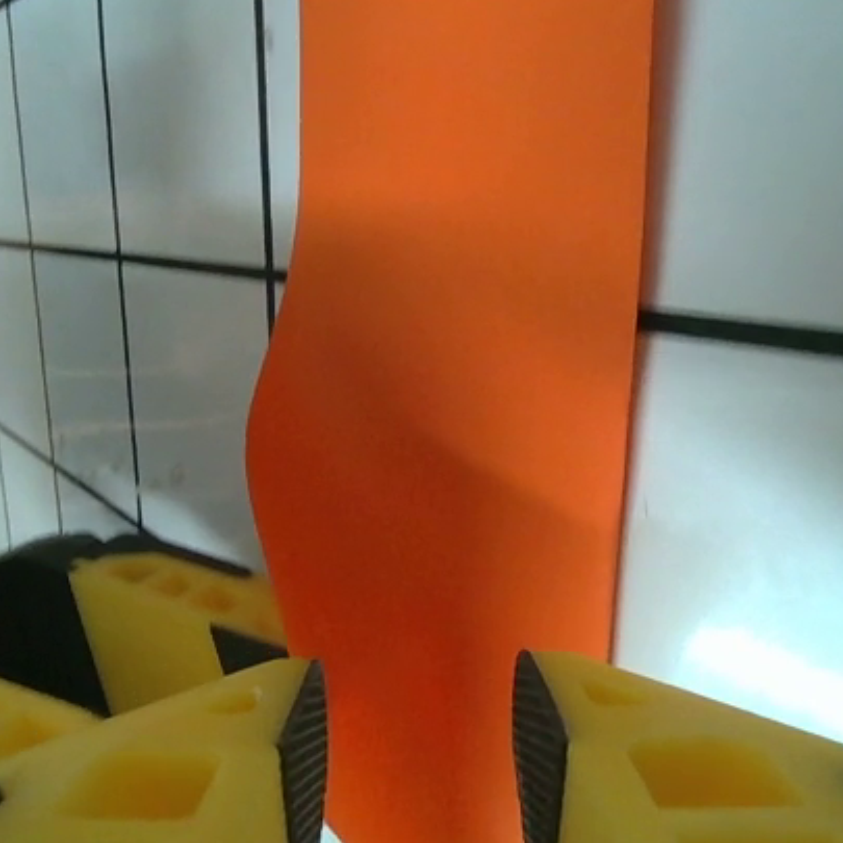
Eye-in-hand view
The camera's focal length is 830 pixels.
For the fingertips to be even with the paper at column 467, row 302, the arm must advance 0.08 m.
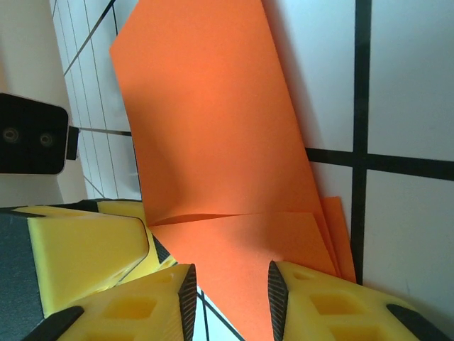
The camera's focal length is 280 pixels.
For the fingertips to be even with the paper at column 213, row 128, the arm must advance 0.04 m.
